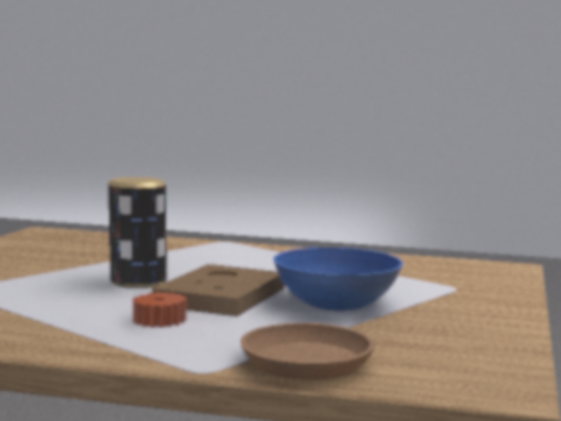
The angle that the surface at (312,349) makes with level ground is 1 degree.
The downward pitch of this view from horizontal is 9 degrees.
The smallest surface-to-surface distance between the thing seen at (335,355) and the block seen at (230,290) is 9.7cm.
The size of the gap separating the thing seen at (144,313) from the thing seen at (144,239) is 10.5cm.
